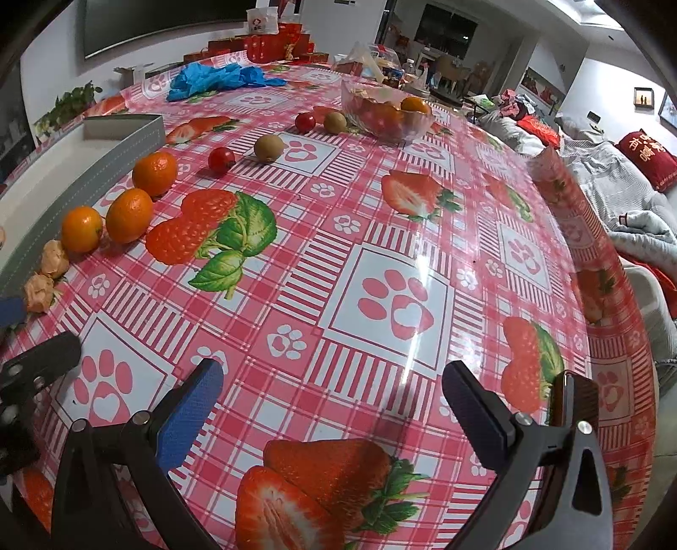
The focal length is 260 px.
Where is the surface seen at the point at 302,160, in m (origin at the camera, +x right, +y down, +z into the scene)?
(-0.026, -0.115, 0.213)

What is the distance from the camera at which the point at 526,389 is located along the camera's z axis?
0.130 metres

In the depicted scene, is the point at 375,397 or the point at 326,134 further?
the point at 326,134

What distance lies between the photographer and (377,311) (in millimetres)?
143

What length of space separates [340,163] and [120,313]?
21.2 centimetres

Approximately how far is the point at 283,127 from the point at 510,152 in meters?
0.494

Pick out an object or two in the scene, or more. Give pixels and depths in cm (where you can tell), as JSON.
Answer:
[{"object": "tomato", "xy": [304, 122], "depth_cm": 23.5}, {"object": "oranges", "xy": [128, 214], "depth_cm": 11.7}, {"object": "kiwi", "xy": [335, 122], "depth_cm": 24.1}, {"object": "glass bowl", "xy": [386, 112]}]

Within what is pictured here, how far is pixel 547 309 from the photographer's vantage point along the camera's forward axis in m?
0.176

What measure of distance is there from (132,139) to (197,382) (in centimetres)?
22.7

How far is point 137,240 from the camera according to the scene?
13.9 cm

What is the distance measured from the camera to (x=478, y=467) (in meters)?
0.100

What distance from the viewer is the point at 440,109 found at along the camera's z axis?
1.445ft

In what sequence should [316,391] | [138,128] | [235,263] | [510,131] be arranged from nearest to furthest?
[316,391], [235,263], [138,128], [510,131]

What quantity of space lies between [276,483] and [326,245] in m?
0.136

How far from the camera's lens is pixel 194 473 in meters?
0.081

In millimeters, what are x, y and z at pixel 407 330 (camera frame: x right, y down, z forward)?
(42, 23, 140)

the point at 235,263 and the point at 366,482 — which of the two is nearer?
the point at 366,482

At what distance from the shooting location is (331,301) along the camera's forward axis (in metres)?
0.142
